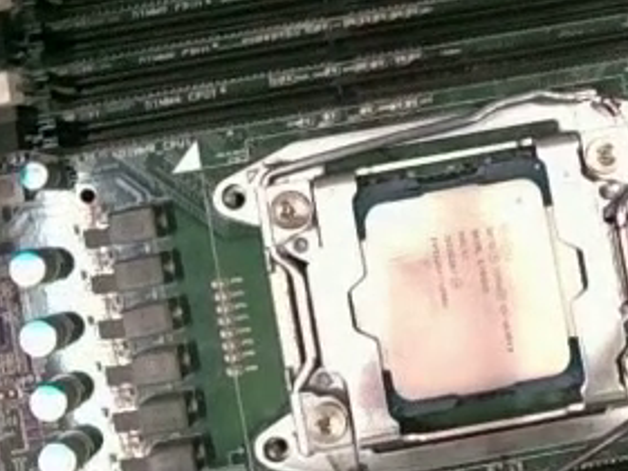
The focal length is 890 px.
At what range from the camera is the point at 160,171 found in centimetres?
20.2

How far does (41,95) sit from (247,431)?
0.09 metres

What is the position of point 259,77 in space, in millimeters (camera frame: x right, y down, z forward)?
(-12, -35, 199)

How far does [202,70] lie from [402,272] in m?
0.06

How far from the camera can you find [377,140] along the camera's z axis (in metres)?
0.19

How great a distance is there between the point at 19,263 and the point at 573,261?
11.8 cm

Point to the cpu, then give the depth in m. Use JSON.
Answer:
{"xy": [460, 285], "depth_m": 0.189}

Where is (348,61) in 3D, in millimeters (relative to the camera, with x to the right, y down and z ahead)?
(8, -39, 197)

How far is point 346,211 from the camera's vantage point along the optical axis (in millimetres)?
192

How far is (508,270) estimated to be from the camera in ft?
0.61

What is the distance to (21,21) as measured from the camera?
0.638 ft

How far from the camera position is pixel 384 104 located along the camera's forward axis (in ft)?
0.64

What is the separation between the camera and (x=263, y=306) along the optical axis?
20.1 centimetres

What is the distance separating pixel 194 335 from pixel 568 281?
0.08 m

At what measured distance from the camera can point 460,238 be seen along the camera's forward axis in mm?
188
